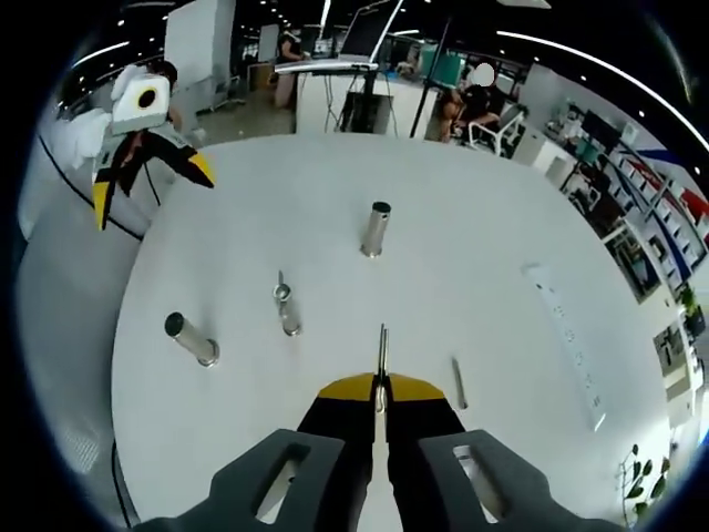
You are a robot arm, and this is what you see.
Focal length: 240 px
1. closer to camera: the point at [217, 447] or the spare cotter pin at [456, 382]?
the point at [217, 447]
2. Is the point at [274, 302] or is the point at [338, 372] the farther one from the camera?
the point at [274, 302]
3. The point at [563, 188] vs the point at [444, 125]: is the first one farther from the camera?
yes
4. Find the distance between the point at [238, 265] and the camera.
approximately 23.8 centimetres
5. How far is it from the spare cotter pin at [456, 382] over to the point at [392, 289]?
approximately 12.0 centimetres
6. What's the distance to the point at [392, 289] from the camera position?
approximately 25.4 centimetres
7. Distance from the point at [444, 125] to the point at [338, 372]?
approximately 223.8 centimetres
